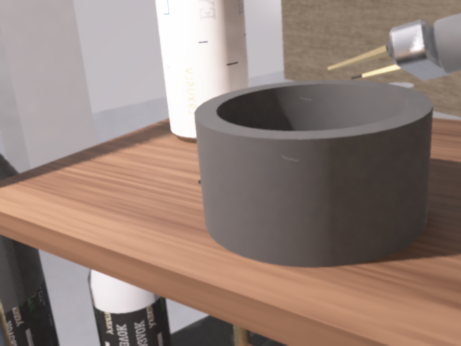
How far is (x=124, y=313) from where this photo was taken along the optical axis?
43.5 cm

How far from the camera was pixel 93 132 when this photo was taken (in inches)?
103.52

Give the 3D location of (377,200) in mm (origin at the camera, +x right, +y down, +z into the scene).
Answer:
(51, 10, 192)

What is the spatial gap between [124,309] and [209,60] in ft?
0.708

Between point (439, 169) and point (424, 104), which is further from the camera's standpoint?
point (439, 169)

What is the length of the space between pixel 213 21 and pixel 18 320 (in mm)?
240

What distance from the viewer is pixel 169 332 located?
1.561 feet

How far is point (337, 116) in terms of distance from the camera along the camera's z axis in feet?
0.857

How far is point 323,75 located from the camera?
17.379 ft

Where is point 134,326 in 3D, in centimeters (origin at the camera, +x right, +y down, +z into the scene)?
(-7.6, 12.1, 44.0)

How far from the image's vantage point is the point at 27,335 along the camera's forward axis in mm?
388

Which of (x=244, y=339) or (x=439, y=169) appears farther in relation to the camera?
(x=244, y=339)

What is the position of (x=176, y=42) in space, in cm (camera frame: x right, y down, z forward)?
(-3.2, -7.7, 32.6)

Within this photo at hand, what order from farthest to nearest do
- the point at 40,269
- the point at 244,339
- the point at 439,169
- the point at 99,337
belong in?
1. the point at 244,339
2. the point at 99,337
3. the point at 40,269
4. the point at 439,169

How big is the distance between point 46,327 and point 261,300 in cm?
27.8

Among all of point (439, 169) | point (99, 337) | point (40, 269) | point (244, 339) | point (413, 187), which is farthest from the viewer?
point (244, 339)

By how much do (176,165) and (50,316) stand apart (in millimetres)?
186

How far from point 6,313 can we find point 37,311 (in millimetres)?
27

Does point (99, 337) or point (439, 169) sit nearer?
point (439, 169)

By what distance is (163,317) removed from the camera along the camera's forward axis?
0.461 meters

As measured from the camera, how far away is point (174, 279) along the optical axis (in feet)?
0.670

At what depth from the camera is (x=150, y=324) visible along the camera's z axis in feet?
1.467
